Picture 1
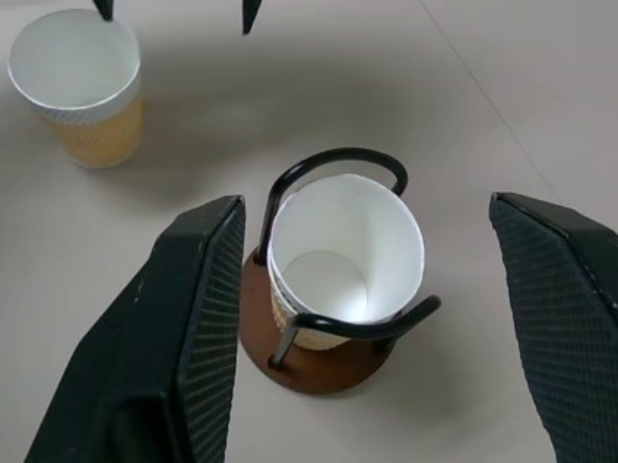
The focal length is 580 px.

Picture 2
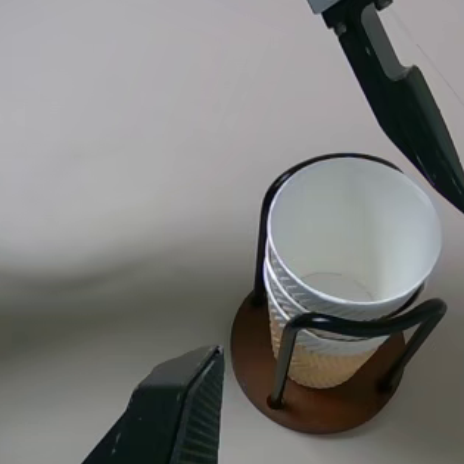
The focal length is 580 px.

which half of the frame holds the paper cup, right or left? right
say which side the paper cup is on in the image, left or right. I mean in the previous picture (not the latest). left
